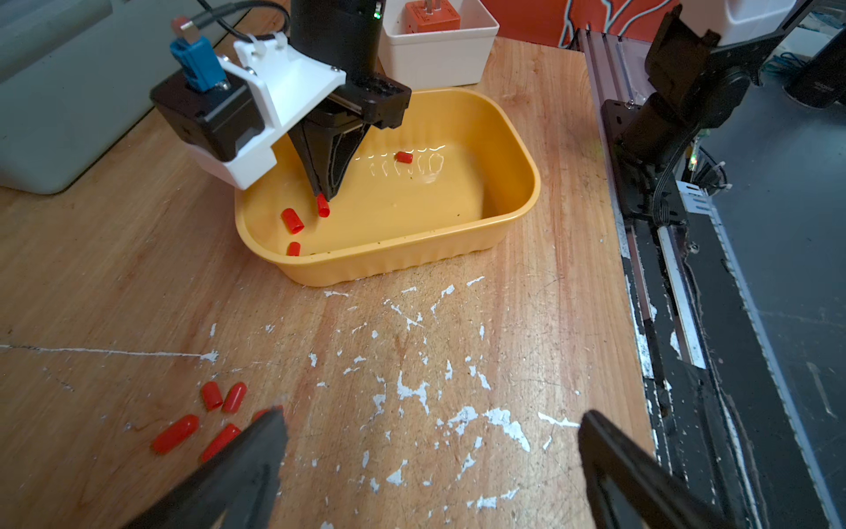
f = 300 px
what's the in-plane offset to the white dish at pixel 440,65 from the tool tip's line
Right 1.7 cm and up 12.1 cm
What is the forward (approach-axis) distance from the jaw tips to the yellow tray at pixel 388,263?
Approx. 15.9 cm
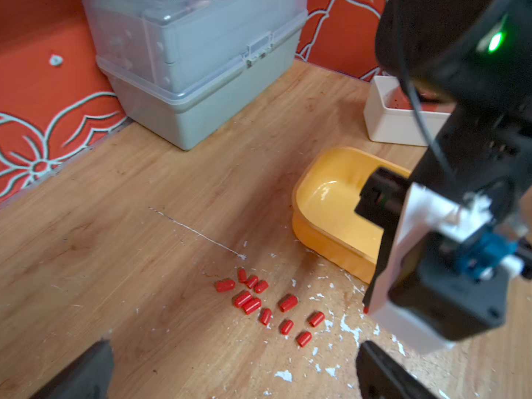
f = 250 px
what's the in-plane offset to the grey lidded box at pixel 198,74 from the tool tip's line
Left 5.0 cm and up 9.3 cm
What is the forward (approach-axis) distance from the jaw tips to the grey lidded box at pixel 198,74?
Approx. 37.1 cm
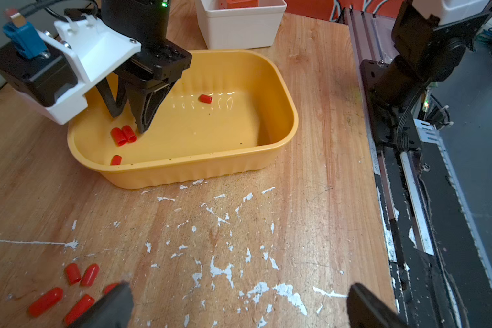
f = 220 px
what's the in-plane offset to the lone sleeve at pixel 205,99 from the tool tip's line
Left 4.7 cm and up 2.7 cm
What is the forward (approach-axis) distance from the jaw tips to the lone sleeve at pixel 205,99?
Approx. 28.4 cm
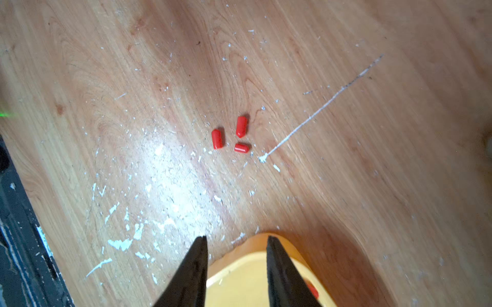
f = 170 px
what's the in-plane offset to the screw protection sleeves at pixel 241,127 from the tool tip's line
Left 0.2 cm and up 1.7 cm
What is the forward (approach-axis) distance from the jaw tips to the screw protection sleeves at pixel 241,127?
Approx. 14.1 cm
